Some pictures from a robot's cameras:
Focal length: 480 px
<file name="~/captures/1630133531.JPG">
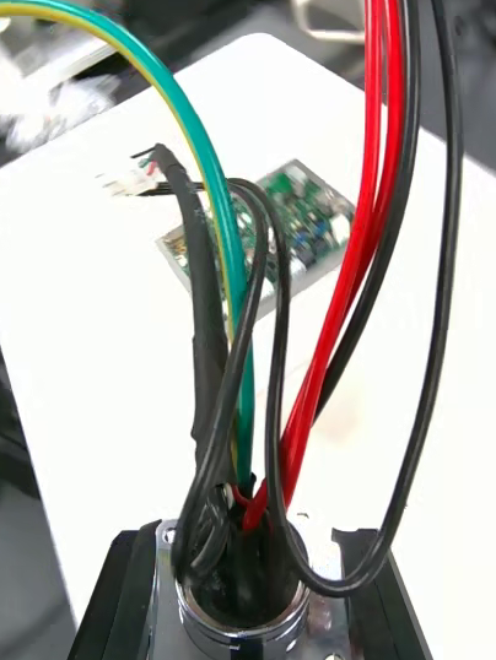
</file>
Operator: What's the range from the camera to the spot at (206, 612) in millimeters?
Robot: About 89 mm
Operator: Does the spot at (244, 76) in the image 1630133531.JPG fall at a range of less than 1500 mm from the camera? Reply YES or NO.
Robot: YES
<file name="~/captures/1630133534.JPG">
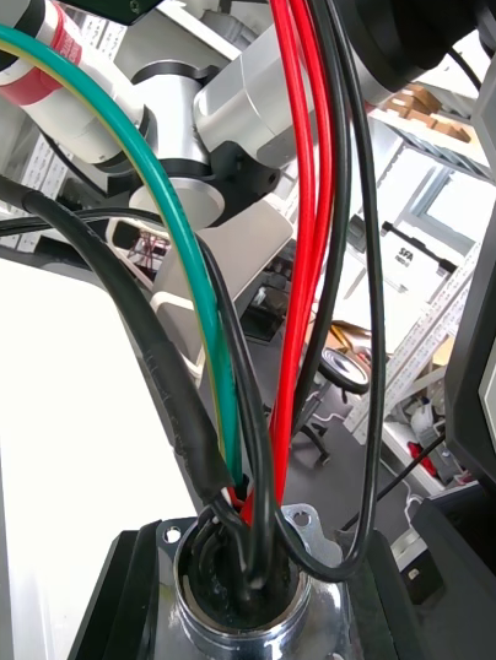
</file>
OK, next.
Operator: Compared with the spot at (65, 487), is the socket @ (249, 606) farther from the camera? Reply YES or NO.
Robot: NO
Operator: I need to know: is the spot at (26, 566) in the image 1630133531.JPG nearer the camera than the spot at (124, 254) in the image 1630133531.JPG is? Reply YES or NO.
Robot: NO
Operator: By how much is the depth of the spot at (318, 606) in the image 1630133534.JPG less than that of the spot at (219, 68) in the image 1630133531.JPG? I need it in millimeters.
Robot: 951 mm
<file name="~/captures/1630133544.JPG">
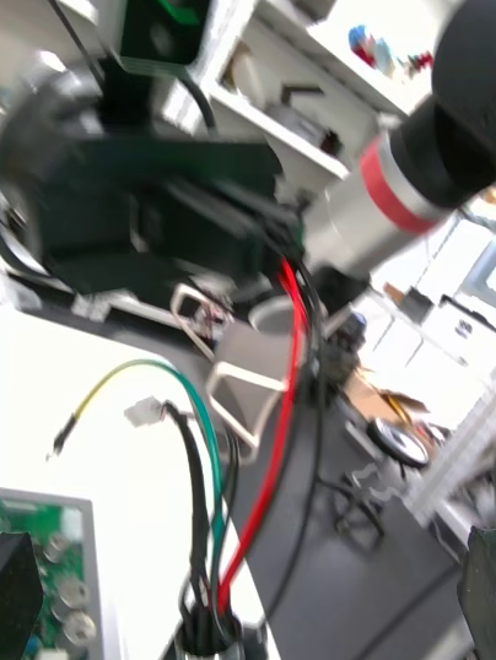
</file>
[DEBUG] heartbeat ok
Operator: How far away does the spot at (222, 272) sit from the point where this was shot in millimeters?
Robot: About 173 mm
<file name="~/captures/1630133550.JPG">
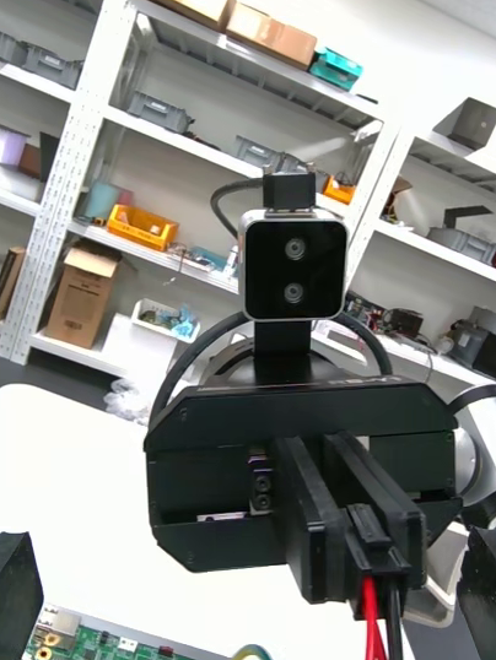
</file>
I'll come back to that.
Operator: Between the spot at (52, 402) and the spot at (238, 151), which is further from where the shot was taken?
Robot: The spot at (238, 151)
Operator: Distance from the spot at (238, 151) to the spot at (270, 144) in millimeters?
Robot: About 373 mm
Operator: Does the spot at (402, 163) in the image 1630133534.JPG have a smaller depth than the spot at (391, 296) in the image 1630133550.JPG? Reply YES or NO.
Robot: NO
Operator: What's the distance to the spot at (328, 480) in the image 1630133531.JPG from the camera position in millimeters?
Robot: About 510 mm
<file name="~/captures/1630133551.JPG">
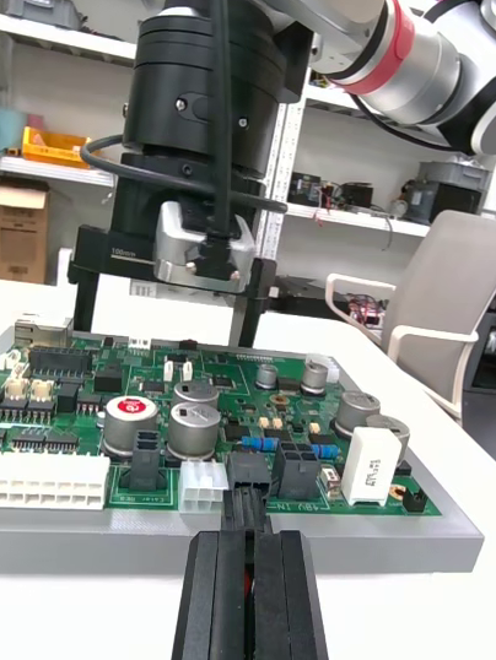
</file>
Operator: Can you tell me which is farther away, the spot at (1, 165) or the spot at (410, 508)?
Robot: The spot at (1, 165)
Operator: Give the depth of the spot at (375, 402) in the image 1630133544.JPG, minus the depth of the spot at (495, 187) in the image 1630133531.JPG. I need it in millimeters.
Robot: 2547 mm
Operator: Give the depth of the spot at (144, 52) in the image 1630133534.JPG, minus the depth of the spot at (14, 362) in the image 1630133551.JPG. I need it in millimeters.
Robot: 2314 mm
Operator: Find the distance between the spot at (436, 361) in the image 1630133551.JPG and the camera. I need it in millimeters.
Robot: About 1275 mm
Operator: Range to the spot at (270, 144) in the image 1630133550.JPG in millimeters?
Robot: About 2714 mm
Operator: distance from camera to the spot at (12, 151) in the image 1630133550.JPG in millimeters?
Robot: About 2418 mm
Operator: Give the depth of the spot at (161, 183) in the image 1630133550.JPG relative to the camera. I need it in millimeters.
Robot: About 2724 mm
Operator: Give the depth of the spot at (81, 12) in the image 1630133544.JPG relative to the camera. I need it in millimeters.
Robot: About 2094 mm
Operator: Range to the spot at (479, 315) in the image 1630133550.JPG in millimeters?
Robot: About 2803 mm
